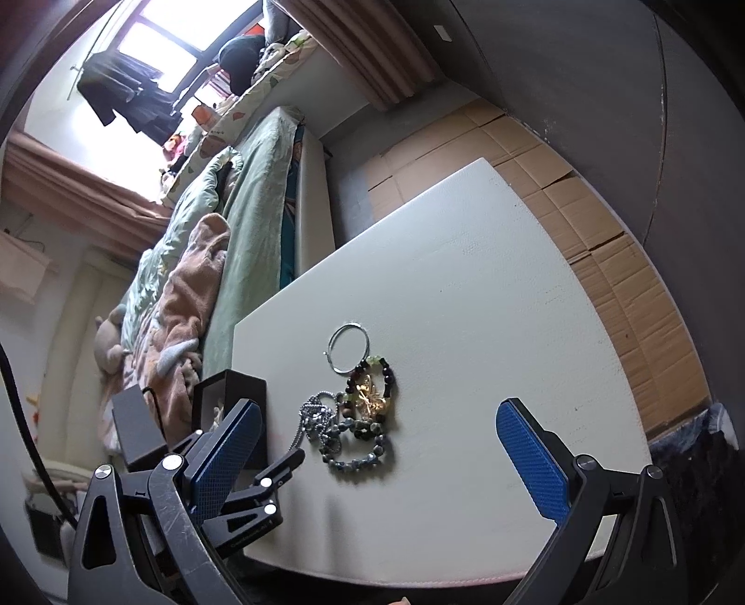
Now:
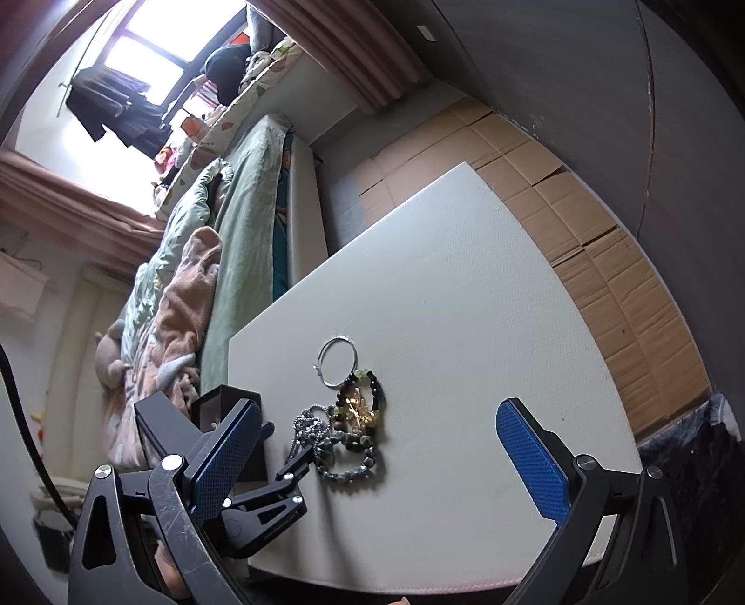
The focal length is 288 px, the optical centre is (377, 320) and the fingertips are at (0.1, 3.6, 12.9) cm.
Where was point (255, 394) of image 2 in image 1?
[260, 381]
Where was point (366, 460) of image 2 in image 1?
[375, 448]
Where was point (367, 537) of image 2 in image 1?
[372, 528]
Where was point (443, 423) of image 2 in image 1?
[457, 413]
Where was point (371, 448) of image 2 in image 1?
[381, 436]
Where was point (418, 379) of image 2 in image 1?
[432, 368]
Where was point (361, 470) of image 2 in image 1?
[369, 459]
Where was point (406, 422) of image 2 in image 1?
[418, 412]
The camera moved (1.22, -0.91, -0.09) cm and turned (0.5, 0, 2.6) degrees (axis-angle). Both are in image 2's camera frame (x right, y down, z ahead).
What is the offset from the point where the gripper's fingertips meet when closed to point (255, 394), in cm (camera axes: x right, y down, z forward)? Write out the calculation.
Match in image 1: (260, 381)
Lens distortion: small
Corrected for the turn = (260, 381) rotated by (-0.5, 0, -2.6) degrees = (263, 389)
Shift in x = 263 - 255 = 8 px, too small to triangulate
Estimated depth ~ 33.6 cm
Right of the camera ~ -15.6 cm
Down from the camera ~ 9.4 cm
Offset = (right, down, depth) - fingertips = (-15.6, 9.4, 33.6) - (0.1, 3.6, 12.9) = (-15.7, 5.8, 20.7) cm
Would closing now pinch that exact spot? no
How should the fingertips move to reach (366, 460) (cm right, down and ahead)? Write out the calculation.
Match in image 1: (375, 448)
Lens distortion: too large to triangulate
Estimated depth ~ 21.2 cm
Right of the camera ~ -0.9 cm
Down from the camera ~ 11.2 cm
Offset = (right, down, depth) - fingertips = (-0.9, 11.2, 21.2) - (0.1, 3.6, 12.9) = (-1.0, 7.6, 8.3) cm
Would closing now pinch that exact spot? no
